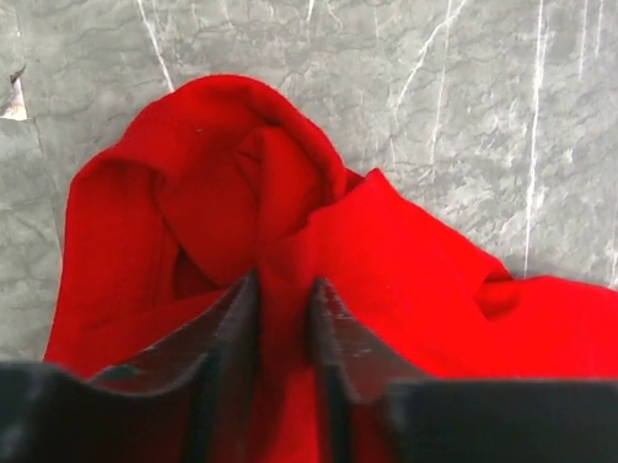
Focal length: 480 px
> Give me the depth of pixel (506, 232). Report lengths in inches. Just the number.
9.9
> Depth estimate for pixel (48, 141), please. Report lengths in inches. Just the number.
5.4
> Please tell me the depth of pixel (178, 399) as seen from the camera. Report lengths in inches. Just the number.
2.8
> Let me know the depth of pixel (558, 98). Report lengths in inches. Just the number.
10.8
> Find the distance between pixel (326, 171) and the camera. Report lengths in inches. Just the number.
6.1
> Measure pixel (506, 232) to pixel (326, 171), straight line. Report lengths in inches. Just the number.
5.5
> 0.78 in: is pixel (50, 399) farther than that from the camera?
yes
> Range to pixel (510, 149)? Report lengths in inches. Just the number.
9.9
